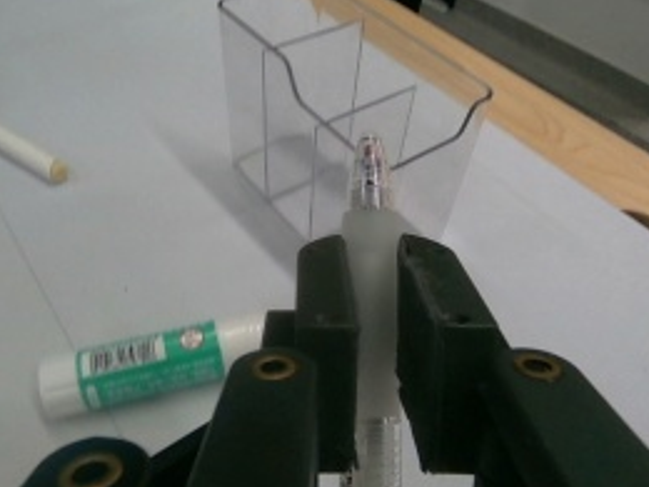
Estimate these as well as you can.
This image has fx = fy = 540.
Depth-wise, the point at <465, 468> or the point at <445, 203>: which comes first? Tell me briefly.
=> The point at <465, 468> is nearer the lens.
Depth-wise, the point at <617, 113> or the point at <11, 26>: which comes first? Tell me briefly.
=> The point at <11, 26> is nearer the lens.
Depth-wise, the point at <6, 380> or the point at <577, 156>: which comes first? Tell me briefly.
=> The point at <6, 380> is nearer the lens.
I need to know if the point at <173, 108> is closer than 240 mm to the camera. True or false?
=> False
